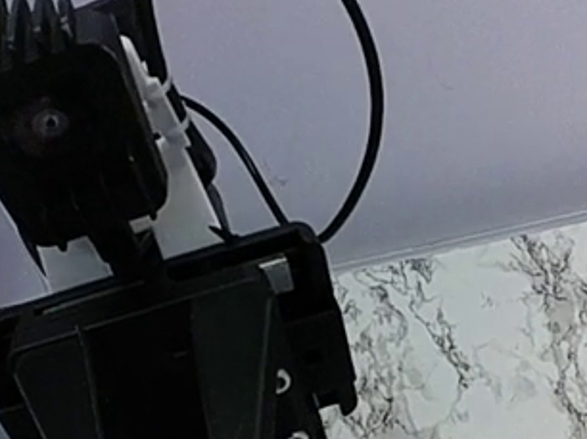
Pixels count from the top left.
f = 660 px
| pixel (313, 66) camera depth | 634 millimetres |
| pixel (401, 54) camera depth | 636 millimetres |
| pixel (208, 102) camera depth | 643 millimetres |
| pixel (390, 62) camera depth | 639 millimetres |
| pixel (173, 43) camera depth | 604 millimetres |
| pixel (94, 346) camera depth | 156 millimetres |
